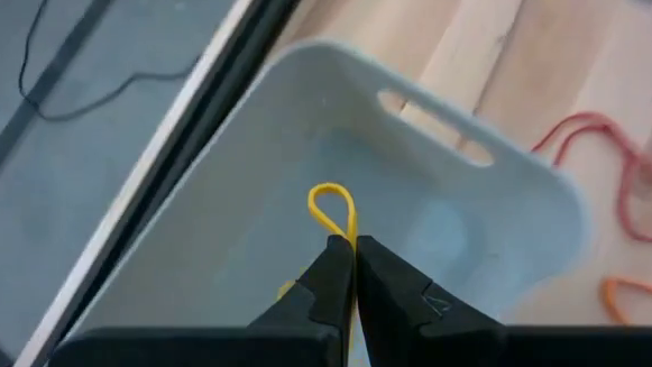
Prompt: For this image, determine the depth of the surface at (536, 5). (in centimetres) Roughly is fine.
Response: Looks like 23 centimetres.

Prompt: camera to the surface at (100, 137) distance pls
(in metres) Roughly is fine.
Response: Its depth is about 1.19 metres.

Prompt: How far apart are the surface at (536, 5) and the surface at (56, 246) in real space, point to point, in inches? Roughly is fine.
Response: roughly 55 inches

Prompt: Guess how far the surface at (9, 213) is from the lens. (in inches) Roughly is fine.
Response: 46 inches or so.

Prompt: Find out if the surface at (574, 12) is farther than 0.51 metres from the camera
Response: no

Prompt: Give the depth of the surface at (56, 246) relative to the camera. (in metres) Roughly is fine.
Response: 1.14 metres from the camera.

